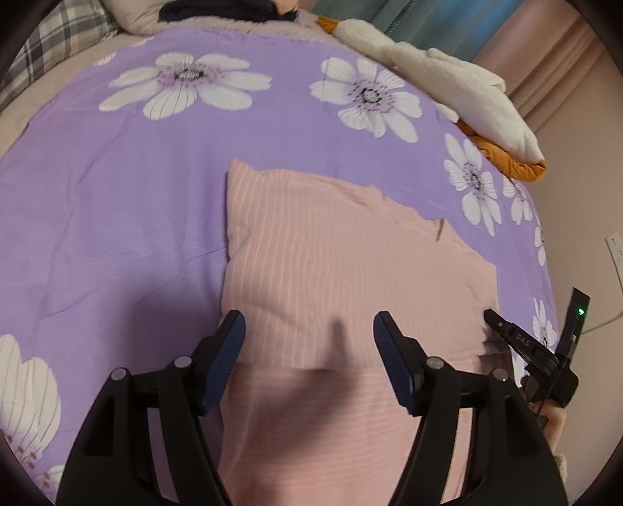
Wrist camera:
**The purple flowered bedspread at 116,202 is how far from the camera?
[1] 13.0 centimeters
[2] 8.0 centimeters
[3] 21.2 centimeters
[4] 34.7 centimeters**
1

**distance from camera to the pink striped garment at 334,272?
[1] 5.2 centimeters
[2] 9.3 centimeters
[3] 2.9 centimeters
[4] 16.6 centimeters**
4

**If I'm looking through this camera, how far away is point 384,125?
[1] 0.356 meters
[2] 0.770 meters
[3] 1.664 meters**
1

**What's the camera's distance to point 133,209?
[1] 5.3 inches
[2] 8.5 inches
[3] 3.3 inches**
1

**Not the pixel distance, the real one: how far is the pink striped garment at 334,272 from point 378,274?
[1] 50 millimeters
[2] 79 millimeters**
1

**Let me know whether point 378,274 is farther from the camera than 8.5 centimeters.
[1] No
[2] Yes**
2

